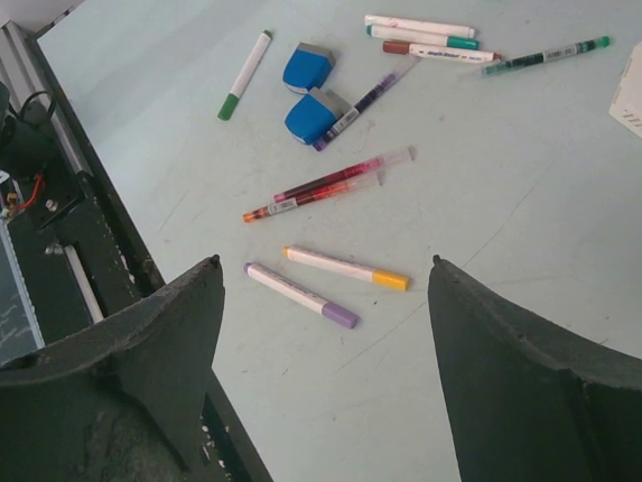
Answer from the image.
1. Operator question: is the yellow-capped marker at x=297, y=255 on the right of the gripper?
nope
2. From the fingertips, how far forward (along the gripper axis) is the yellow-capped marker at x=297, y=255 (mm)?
175 millimeters
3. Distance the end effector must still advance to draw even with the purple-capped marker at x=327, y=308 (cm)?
12.2 centimeters
